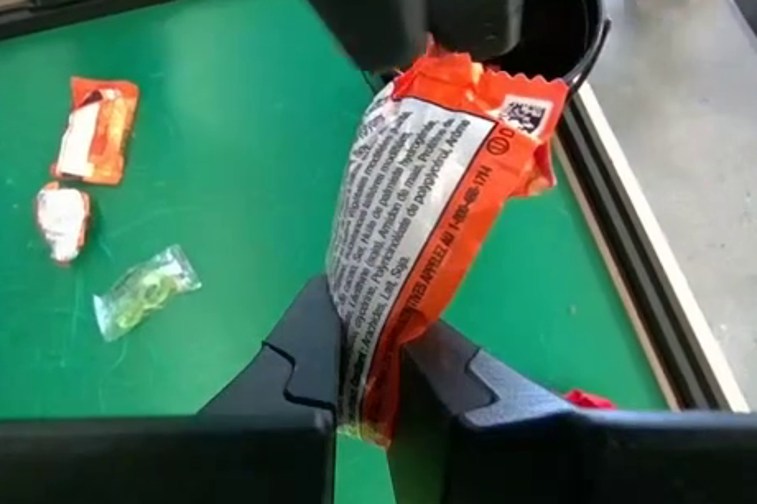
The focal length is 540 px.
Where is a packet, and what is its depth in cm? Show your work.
Pixel: (450, 154)
Opposite edges: (372, 440), (481, 67)
Span in pixels = sqrt((481 - 372)^2 + (440 - 67)^2) = 389 px
True span ≈ 6.2 cm
Distance from the camera = focal length * true span / span in pixels = 540 * 6.2 / 389 = 8.6 cm
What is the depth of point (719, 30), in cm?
141.8
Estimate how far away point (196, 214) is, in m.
0.402
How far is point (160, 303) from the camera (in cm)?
37.7
